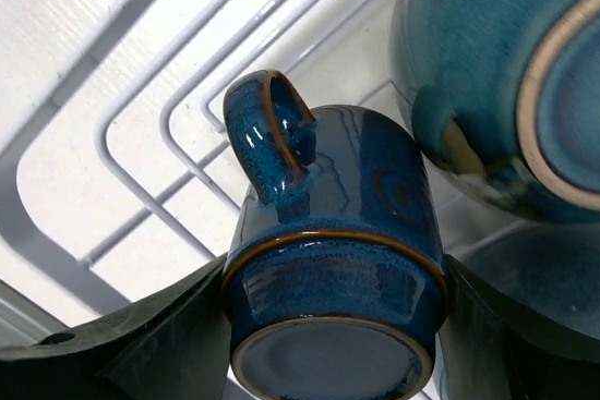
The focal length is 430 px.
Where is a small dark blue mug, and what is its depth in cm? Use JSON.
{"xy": [334, 277], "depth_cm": 10.0}
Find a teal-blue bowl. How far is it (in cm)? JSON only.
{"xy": [542, 69], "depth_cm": 10.1}
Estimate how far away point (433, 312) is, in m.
0.112
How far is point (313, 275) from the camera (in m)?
0.100
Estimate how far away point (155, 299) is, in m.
0.099
